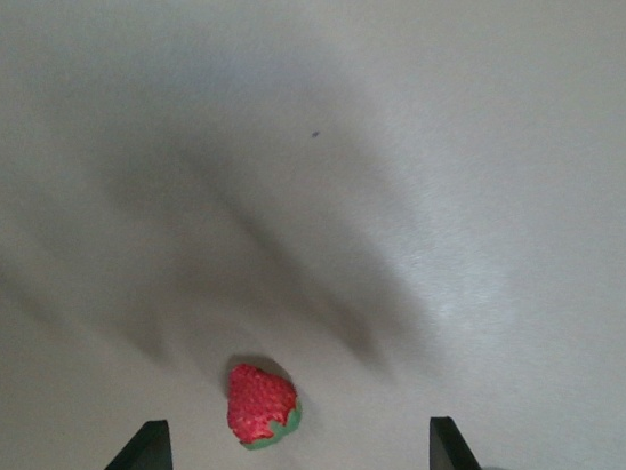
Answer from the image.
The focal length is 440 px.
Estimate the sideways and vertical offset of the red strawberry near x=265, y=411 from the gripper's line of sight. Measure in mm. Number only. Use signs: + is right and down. -15, -5
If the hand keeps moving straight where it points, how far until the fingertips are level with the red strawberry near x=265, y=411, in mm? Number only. 12
